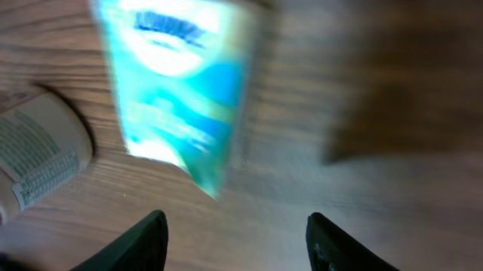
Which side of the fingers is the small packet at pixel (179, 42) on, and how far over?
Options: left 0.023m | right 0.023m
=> left 0.023m
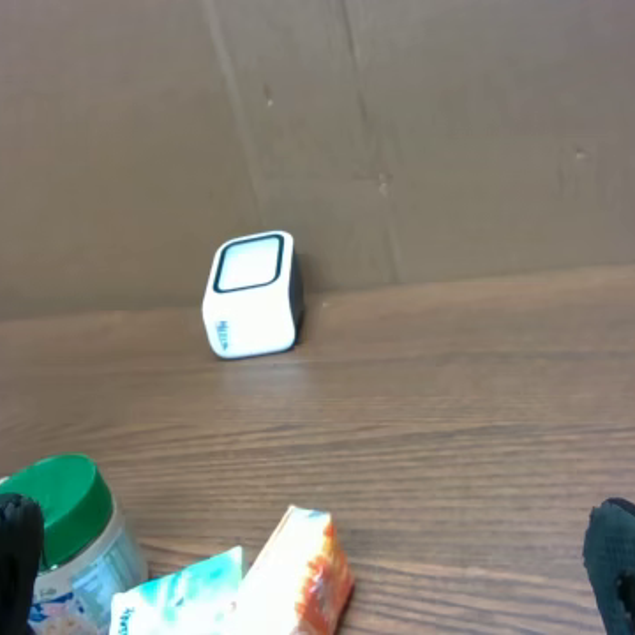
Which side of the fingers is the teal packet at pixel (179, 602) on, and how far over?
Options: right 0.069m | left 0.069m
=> left 0.069m
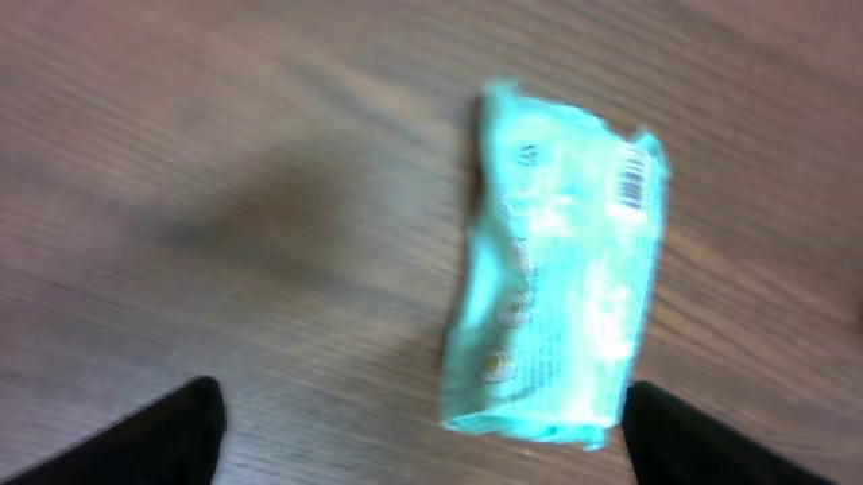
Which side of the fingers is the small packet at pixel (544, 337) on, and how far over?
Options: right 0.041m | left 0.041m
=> right 0.041m
